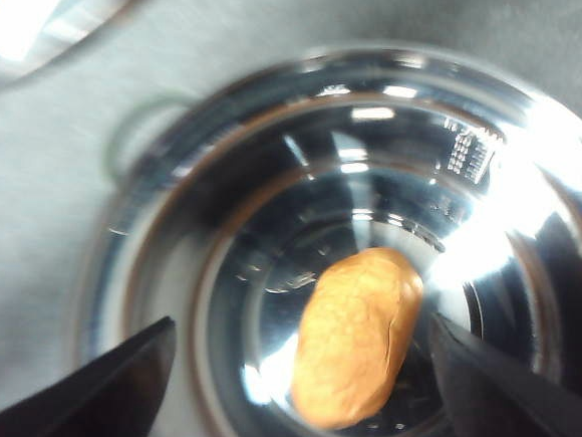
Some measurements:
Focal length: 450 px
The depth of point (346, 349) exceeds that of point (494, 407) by 10 cm.
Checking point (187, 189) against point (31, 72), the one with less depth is point (187, 189).
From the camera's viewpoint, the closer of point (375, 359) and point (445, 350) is point (445, 350).
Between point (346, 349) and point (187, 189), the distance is 11 cm.
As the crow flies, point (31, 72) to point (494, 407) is 45 cm.
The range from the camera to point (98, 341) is 20 cm.
